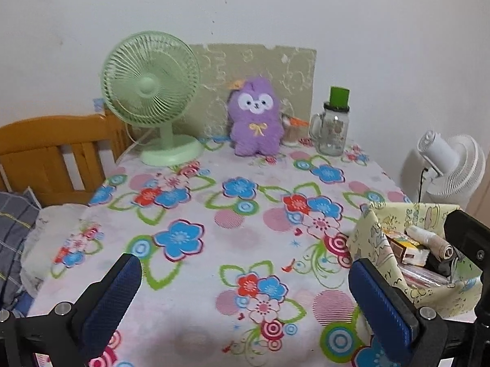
Carrying the green lid to the purple plush toy means a horizontal move to the left in the frame.
Left/right direction to push the green desk fan to the green lid: right.
